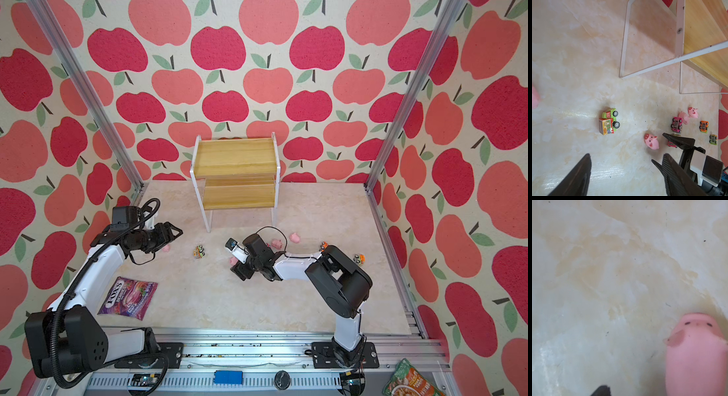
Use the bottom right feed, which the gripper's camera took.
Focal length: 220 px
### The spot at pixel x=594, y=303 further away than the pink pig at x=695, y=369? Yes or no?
Yes.

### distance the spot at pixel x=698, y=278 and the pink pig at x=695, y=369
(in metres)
0.057 m.

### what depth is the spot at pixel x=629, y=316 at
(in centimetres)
14.0 cm.

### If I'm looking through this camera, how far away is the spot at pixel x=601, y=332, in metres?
0.142 m.

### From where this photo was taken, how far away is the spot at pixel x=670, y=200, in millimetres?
152 mm.

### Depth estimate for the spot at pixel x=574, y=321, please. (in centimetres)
14.7 cm.

